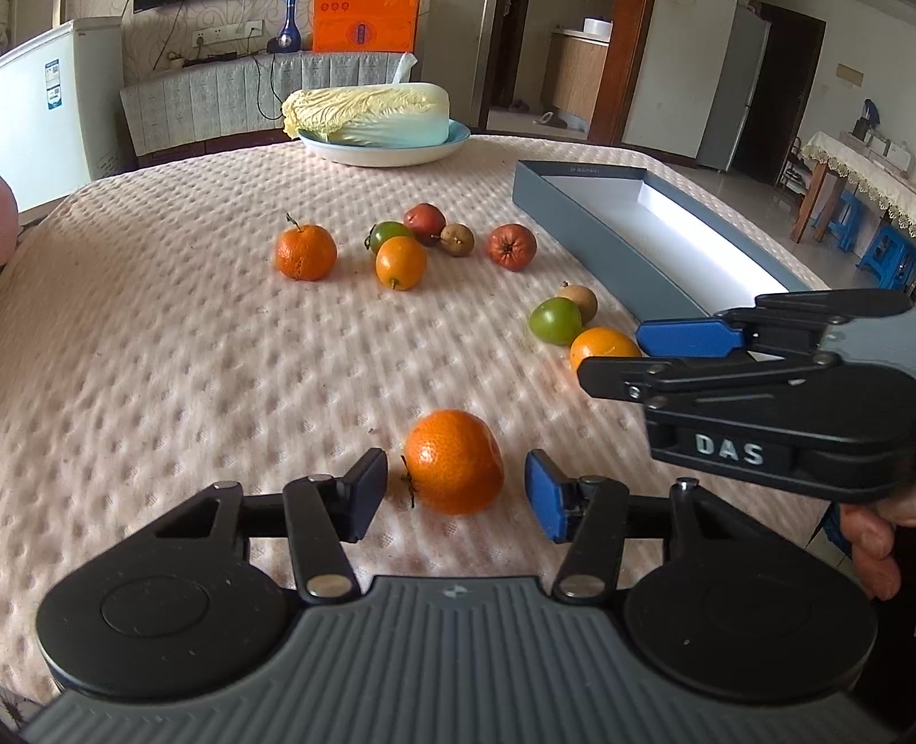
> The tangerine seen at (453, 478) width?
3.1 centimeters, roughly.
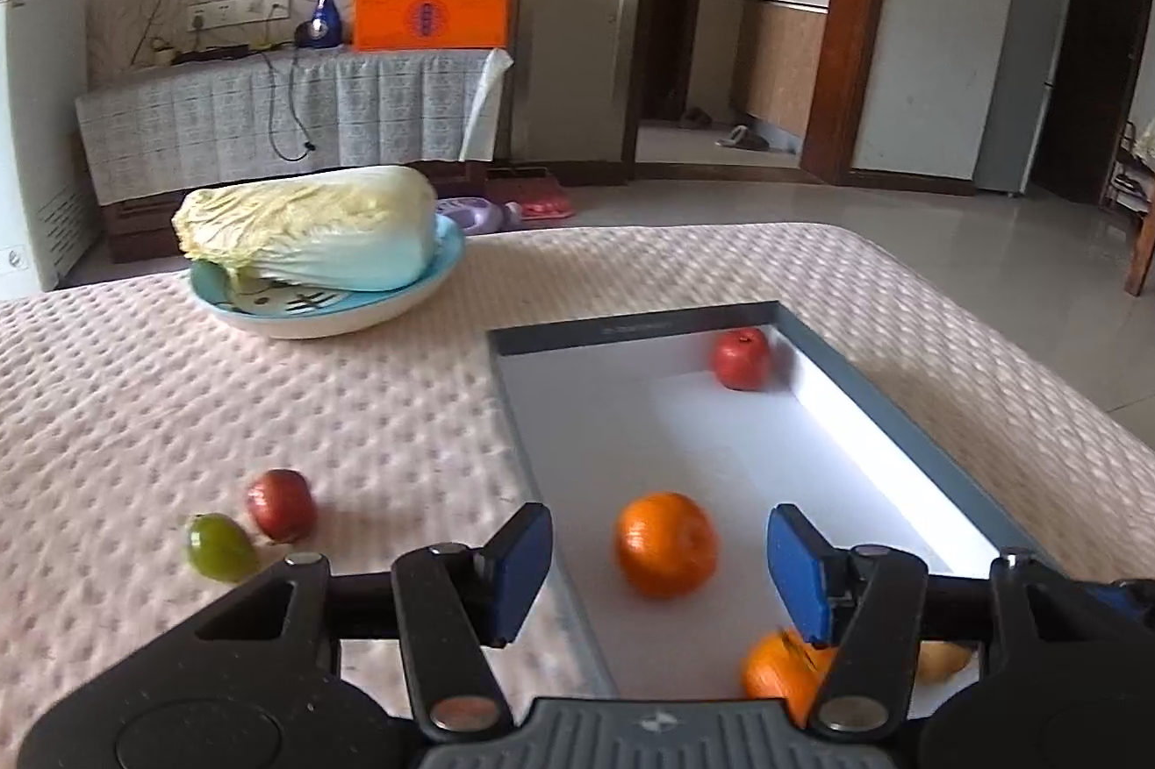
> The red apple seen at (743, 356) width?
3.4 centimeters, roughly.
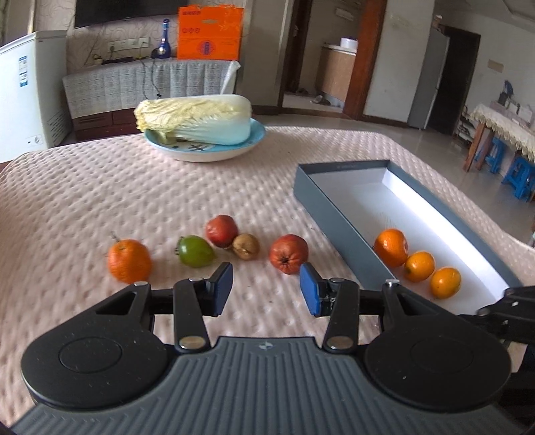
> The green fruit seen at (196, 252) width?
3.4 centimeters, roughly.
